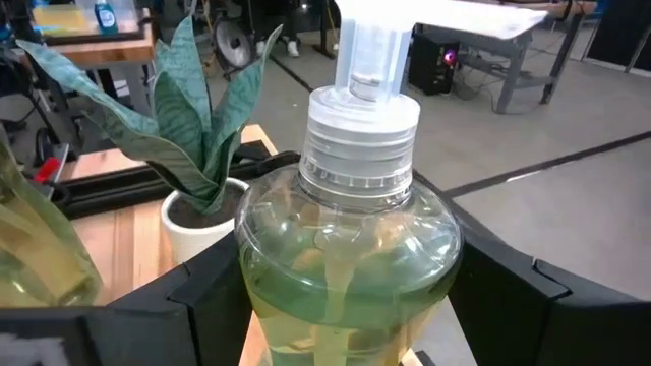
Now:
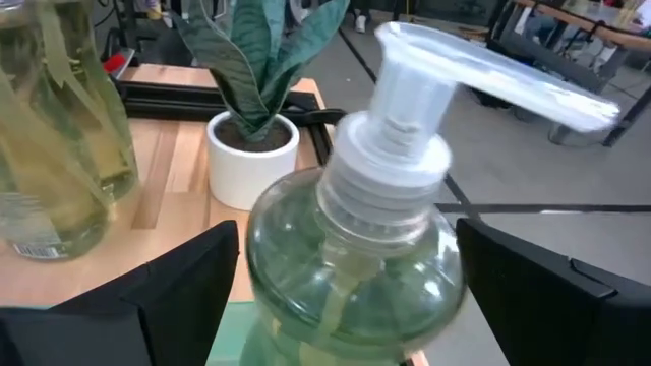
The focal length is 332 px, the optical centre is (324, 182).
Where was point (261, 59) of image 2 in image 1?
[196, 137]
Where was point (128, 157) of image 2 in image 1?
[84, 263]
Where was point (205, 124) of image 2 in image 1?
[160, 206]
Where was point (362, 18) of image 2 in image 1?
[292, 43]
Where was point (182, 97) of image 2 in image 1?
[130, 180]
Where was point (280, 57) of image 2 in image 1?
[214, 127]
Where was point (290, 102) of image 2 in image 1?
[239, 156]
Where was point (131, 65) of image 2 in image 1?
[69, 160]
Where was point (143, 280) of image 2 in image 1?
on the gripper
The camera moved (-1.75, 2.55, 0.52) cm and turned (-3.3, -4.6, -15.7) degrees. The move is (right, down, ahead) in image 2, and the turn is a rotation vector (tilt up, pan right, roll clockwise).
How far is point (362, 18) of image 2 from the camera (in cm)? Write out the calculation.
In image 1: (292, 43)
Lens distortion: small
Without the rotation = (292, 43) rotated by (3.3, 4.6, 15.7) degrees = (360, 20)
Parallax in x = 360 − 362 = -2 px, too small to triangulate
Depth ≈ 429.0 cm
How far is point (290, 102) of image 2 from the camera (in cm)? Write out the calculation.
In image 1: (239, 156)
Lens distortion: small
Without the rotation = (239, 156) rotated by (3.3, 4.6, 15.7) degrees = (279, 119)
Parallax in y = 119 − 102 = 17 px
Pixels from centre = 119 − 182 = -63 px
Depth = (focal length × move down − pixels from centre × move ahead) / parallax = (332 × 2.55 − (-63) × 0.52) / 17 = (846.6 − (-32.76)) / 17 = 879.36 / 17 = 51.7 cm
